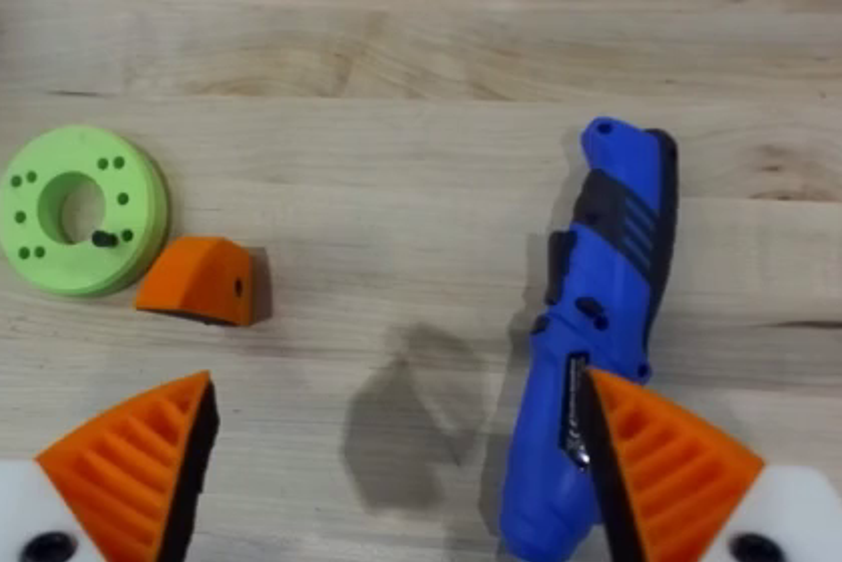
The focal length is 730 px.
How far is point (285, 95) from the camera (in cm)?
38.5
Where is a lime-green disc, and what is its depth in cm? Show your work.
Position in the image: (77, 157)
Endpoints: (83, 127), (83, 296)
Apparent size = 296 - 127 = 169 px
True size ≈ 8.8 cm
Depth = focal length · true size / apparent size = 730 · 8.8 / 169 = 38.0 cm
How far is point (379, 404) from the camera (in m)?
0.372
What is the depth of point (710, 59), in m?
0.355
